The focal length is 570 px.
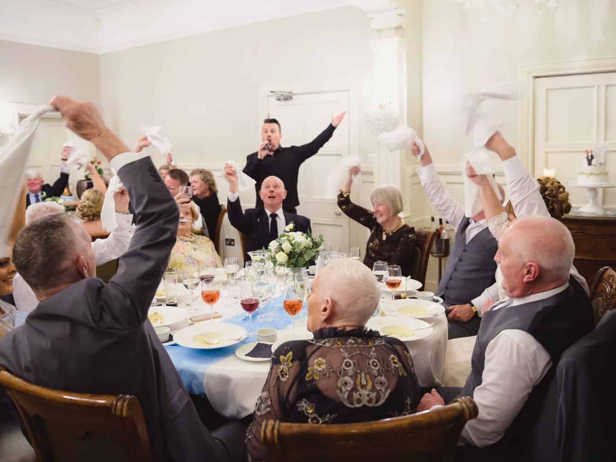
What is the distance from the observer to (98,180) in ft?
19.0

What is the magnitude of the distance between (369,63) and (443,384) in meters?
3.72

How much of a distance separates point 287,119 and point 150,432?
4.84 meters

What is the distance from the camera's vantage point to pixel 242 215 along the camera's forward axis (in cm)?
421

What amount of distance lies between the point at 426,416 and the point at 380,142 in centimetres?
410

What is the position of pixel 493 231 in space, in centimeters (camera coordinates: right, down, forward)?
(84, 0, 257)

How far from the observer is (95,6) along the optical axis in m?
7.56

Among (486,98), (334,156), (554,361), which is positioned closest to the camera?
(554,361)

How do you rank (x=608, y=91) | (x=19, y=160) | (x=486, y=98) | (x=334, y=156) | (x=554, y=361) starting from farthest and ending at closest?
(x=334, y=156) → (x=608, y=91) → (x=486, y=98) → (x=554, y=361) → (x=19, y=160)

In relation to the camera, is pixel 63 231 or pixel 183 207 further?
pixel 183 207

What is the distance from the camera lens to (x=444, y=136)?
536 centimetres

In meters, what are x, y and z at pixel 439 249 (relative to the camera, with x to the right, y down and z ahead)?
(1.15, 0.16, 4.99)

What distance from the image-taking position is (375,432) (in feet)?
3.75

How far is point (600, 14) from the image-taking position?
447cm

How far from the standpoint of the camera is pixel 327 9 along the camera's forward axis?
219 inches

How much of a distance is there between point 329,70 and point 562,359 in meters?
4.57

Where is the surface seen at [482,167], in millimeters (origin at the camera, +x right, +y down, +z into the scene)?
(746, -274, 2442)

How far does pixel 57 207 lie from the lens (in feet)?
9.27

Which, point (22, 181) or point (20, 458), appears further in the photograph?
point (20, 458)

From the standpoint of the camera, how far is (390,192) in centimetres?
366

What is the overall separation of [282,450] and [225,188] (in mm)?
5694

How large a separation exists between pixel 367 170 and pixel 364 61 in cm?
102

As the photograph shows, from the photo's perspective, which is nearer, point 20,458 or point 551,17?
point 20,458
